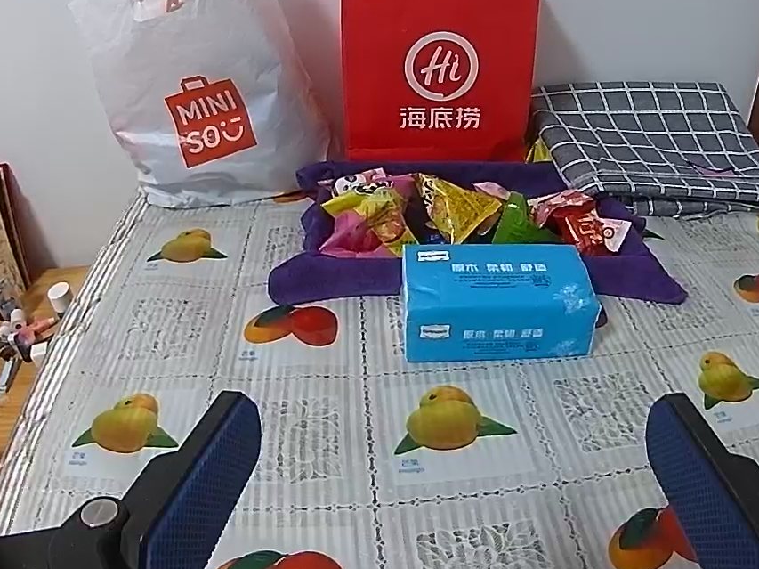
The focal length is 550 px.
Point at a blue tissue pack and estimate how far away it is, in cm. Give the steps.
Pixel: (474, 301)
Edges: (403, 303), (598, 300)
Apparent size = sqrt((598 - 403)^2 + (303 - 300)^2) = 195 px
Real size ≈ 15.3 cm
Distance = focal length * real size / apparent size = 550 * 15.3 / 195 = 43.2 cm
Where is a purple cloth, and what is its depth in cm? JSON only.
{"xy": [633, 272], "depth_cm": 50.9}
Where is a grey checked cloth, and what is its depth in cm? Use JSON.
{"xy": [673, 149], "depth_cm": 70.9}
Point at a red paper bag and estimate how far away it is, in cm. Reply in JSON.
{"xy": [440, 40], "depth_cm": 58.5}
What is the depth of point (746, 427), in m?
0.375
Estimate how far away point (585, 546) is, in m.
0.301
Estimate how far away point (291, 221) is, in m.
0.597
